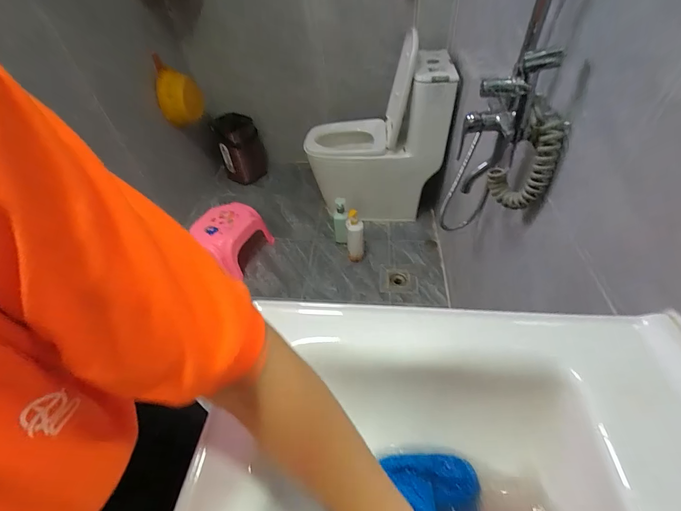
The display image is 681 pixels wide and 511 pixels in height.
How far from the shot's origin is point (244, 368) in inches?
8.29

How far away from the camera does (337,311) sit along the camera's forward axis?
37.7 cm

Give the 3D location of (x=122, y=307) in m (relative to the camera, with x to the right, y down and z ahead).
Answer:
(-0.109, 0.026, 0.157)

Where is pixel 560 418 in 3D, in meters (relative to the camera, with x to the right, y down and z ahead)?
(0.225, 0.166, 0.321)

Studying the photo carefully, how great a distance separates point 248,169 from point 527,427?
196.6 centimetres

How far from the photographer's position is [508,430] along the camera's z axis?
342 mm

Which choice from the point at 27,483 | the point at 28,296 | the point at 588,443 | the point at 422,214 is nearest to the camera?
the point at 28,296

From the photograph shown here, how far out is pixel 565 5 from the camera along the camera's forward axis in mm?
523

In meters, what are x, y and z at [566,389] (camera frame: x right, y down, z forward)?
(0.232, 0.138, 0.323)

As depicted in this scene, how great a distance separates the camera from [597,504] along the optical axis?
290mm

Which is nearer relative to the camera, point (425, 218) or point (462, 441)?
point (462, 441)

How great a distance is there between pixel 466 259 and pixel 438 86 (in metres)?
0.717

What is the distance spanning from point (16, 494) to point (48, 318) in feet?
0.307

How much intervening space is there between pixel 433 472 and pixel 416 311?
0.172m

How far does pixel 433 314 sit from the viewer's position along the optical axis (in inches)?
14.50

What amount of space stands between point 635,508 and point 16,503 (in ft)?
1.459

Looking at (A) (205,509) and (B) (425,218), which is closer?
(A) (205,509)

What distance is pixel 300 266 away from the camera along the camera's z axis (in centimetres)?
163.3

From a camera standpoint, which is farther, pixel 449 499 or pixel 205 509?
pixel 449 499

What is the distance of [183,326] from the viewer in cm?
17.7

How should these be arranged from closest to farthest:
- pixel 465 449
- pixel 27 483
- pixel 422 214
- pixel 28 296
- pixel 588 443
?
pixel 28 296 → pixel 27 483 → pixel 588 443 → pixel 465 449 → pixel 422 214

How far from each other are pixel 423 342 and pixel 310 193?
1712 millimetres

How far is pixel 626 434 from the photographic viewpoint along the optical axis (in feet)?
0.972
